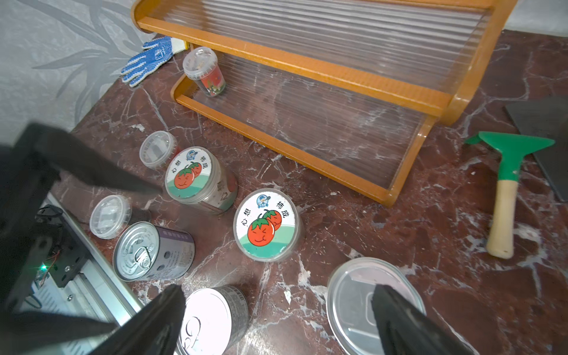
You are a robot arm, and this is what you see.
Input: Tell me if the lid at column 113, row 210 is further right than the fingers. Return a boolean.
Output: False
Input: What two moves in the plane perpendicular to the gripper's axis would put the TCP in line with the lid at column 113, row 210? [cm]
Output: 28.5 cm left and 11.0 cm down.
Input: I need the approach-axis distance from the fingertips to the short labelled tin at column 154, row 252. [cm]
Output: 13.8 cm.
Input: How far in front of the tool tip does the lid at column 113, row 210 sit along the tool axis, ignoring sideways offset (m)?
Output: 0.220 m.
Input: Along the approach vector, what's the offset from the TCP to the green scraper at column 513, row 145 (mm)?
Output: 183 mm.
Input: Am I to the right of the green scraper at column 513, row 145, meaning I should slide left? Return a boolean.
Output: False
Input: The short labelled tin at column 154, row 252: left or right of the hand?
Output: Left.
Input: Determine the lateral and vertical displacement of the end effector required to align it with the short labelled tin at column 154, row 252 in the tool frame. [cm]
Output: 16.9 cm left and 11.7 cm down.
